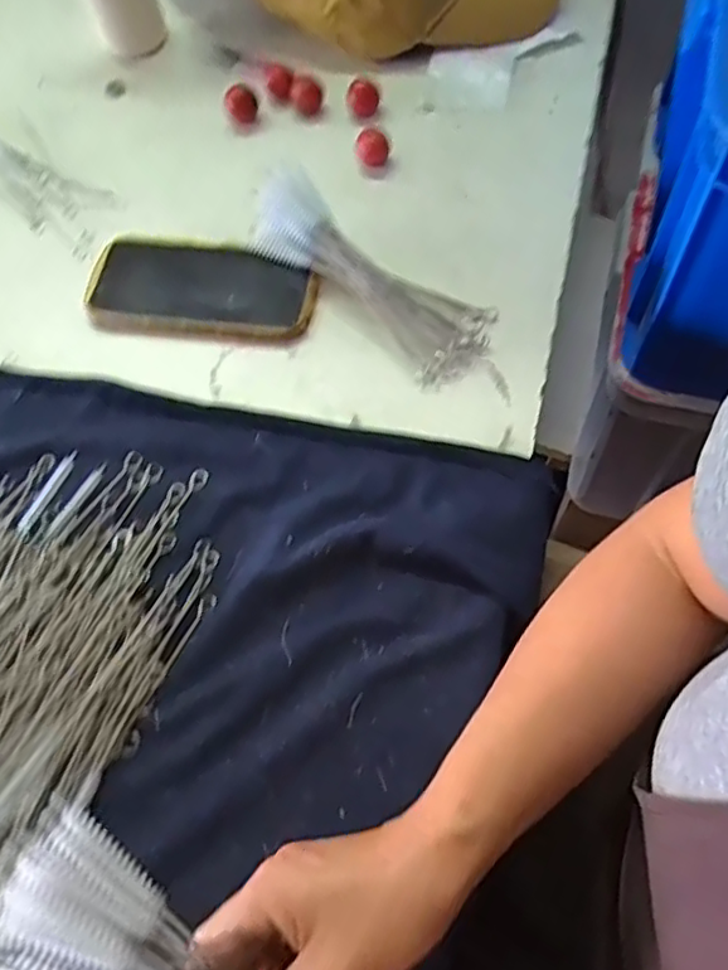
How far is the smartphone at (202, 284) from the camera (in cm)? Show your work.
Edges: (88, 281), (317, 299)
Physical size across the view ≈ 17.4 cm
Size in the image = √((317 - 88)² + (299 - 281)²) = 230 px
Focal length ≈ 740 px
Distance from the camera = focal length × physical size / size in the image = 740 × 17.4 / 230 = 56.0 cm
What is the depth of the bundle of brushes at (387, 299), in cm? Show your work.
Edges: (256, 208), (508, 388)
Physical size across the view ≈ 22.5 cm
Size in the image = √((508 - 256)² + (388 - 208)²) = 310 px
Distance from the camera = focal length × physical size / size in the image = 740 × 22.5 / 310 = 53.7 cm
